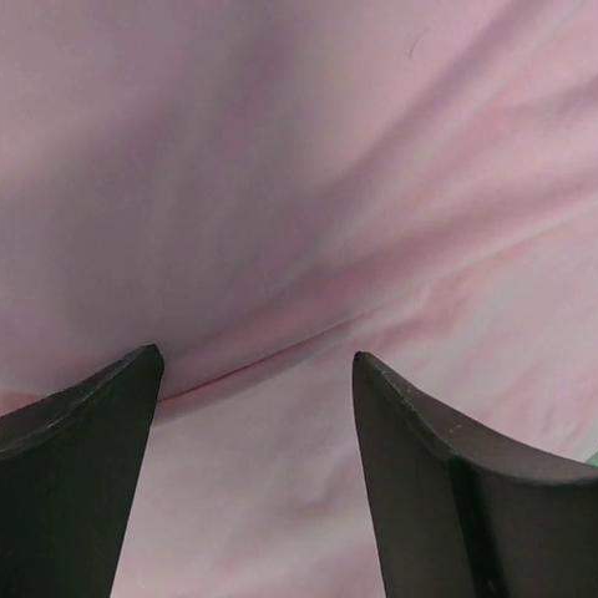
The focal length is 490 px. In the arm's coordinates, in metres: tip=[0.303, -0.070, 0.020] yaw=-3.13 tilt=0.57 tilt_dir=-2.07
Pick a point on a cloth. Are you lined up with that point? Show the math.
Cloth: at (272, 189)
Spot straight below the gripper: (245, 346)
Error right in the image: about 0.008 m
Error up in the image: about 0.050 m
Image right, in the arm's axes = (cos(yaw), sin(yaw)) = (cos(-3.13), sin(-3.13)) = (-1.000, -0.012)
Image up, in the arm's axes = (-sin(yaw), cos(yaw)) = (0.012, -1.000)
Move = error right * image right + error up * image up = 0.008 * (-1.000, -0.012) + 0.050 * (0.012, -1.000) = (-0.007, -0.050) m
New position = tip + move = (0.303, -0.070) + (-0.007, -0.050) = (0.296, -0.120) m
Length of the move = sqrt((-0.007)^2 + (-0.050)^2) = 0.050 m
Lined up (within 0.02 m)? 0.050 >= 0.02, so no
